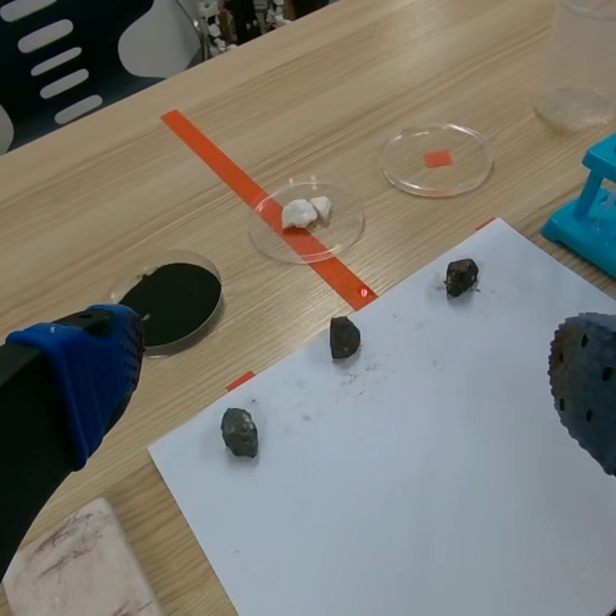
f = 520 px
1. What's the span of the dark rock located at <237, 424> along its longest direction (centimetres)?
2.7 cm
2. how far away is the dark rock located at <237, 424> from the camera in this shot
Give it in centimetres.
29.7 cm
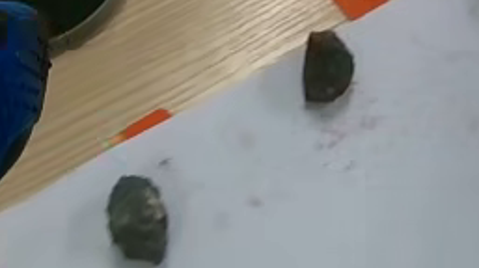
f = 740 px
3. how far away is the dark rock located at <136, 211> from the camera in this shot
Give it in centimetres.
23.9 cm
